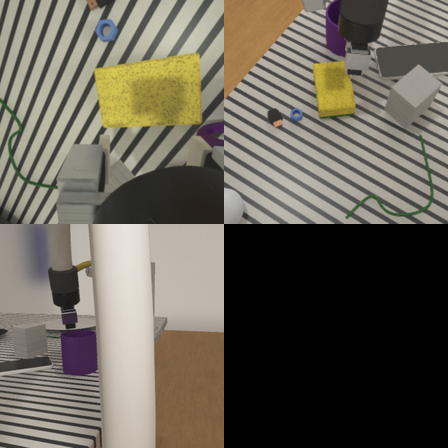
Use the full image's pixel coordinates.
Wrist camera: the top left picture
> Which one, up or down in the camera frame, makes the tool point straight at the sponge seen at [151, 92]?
up
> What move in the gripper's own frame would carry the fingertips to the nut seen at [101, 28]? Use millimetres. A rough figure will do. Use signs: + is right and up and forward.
(-38, 87, 98)
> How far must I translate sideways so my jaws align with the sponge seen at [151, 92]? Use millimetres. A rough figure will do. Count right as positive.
10
